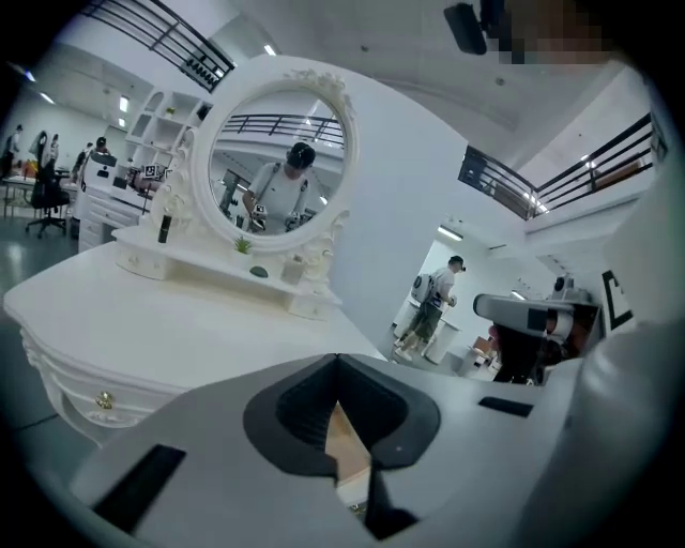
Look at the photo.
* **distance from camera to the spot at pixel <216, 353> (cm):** 23
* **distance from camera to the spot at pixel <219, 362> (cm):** 22
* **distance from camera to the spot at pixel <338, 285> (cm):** 90
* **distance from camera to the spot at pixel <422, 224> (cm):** 83
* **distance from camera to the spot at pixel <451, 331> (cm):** 244
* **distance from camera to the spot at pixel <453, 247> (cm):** 337
